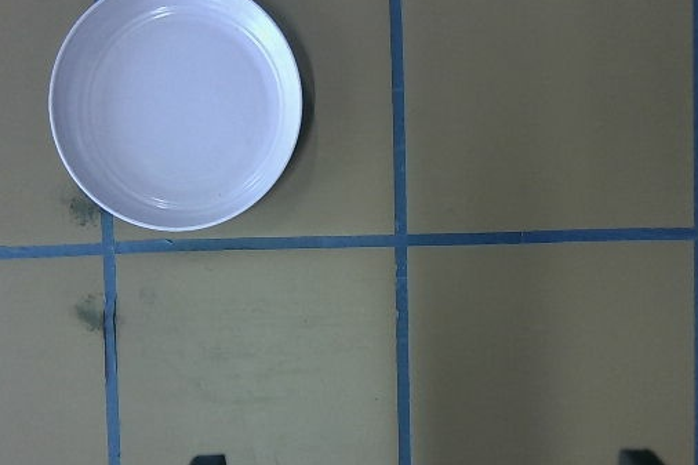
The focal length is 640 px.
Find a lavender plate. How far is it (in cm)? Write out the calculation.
Location: (174, 102)
Opposite edges: (65, 40), (286, 167)
Size in pixels = sqrt((286 - 65)^2 + (167 - 40)^2) = 255 px
Actual size ≈ 19.8 cm
Distance = focal length * actual size / size in pixels = 640 * 19.8 / 255 = 49.7 cm
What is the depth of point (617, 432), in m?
0.52
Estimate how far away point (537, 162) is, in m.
0.51
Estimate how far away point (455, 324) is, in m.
0.52
